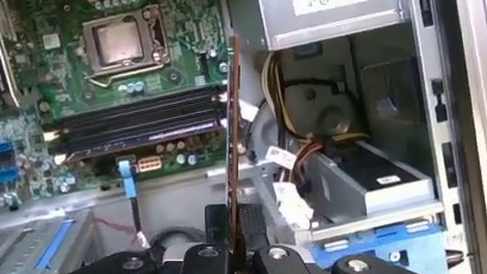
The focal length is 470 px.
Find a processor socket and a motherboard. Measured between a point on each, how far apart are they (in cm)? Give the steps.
Processor socket: pixel (125, 43), depth ≈ 39.5 cm
Motherboard: pixel (77, 27), depth ≈ 39.7 cm
Gap across the image ≈ 4.3 cm
Depth gap = 39.7 − 39.5 = 0.2 cm
Total distance = √(gap across the image² + depth gap²) = √(4.3² + 0.2²) = 4.3 cm
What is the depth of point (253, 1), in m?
0.277
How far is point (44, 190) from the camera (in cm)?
41.3
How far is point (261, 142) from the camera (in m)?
0.425
